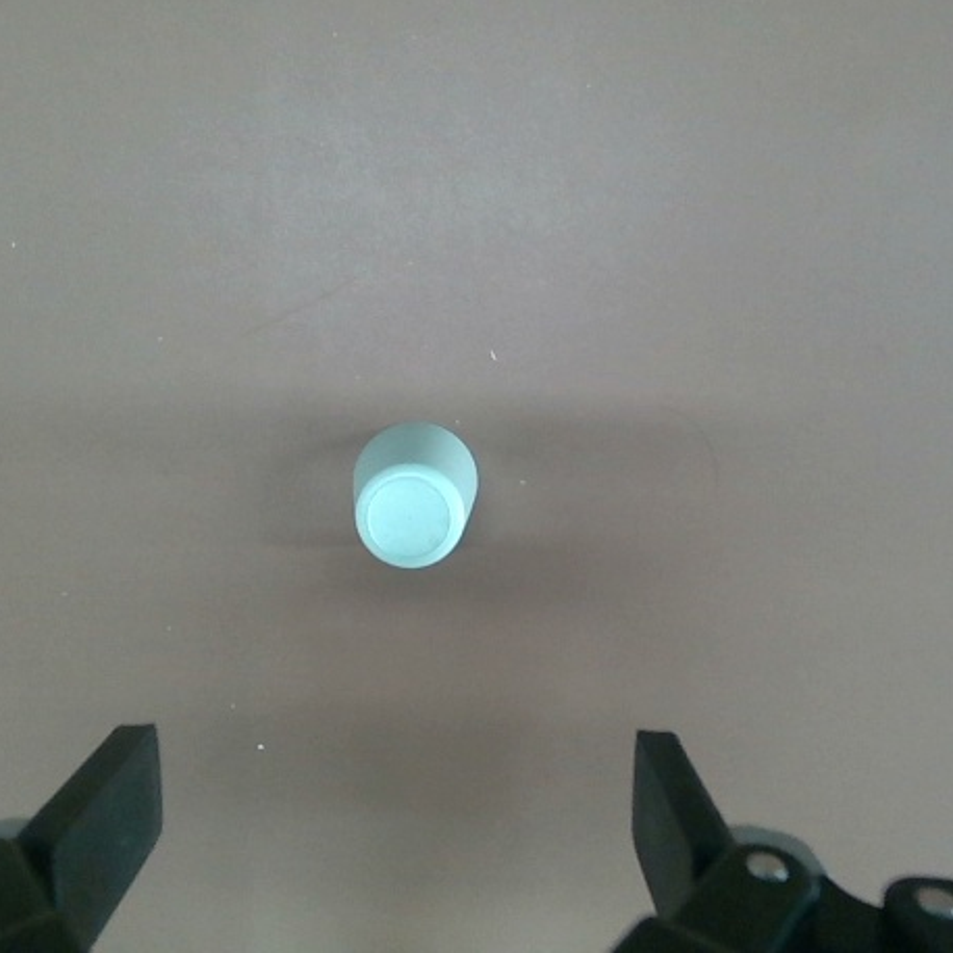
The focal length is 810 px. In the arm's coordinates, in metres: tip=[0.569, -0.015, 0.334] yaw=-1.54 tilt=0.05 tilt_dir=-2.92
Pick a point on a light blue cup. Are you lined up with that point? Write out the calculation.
Light blue cup: pixel (415, 483)
Spot straight below the gripper: (427, 492)
Offset right in the picture ≈ -0.007 m
Offset up in the picture ≈ 0.005 m
Picture right, in the arm's axes = (cos(yaw), sin(yaw)) = (cos(-1.54), sin(-1.54)) = (0.031, -1.000)
Picture up, in the arm's axes = (-sin(yaw), cos(yaw)) = (1.000, 0.031)
Move = offset right × picture right + offset up × picture up = -0.007 × (0.031, -1.000) + 0.005 × (1.000, 0.031) = (0.005, 0.007) m
Goal = tip + move = (0.569, -0.015) + (0.005, 0.007) = (0.574, -0.008) m
Length of the move = √(0.005² + 0.007²) = 0.009 m
Lined up (within 0.02 m)? 0.009 < 0.02, so yes
